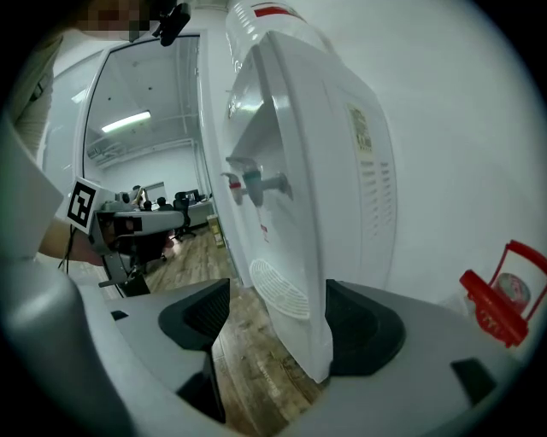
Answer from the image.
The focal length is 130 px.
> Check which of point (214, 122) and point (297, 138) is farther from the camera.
point (214, 122)
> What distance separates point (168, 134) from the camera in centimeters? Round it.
291
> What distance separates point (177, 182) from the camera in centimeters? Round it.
358
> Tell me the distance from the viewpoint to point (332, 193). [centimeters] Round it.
11
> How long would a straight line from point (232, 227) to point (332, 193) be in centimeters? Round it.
77
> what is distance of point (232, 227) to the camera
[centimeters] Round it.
81
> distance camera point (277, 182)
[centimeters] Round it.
18
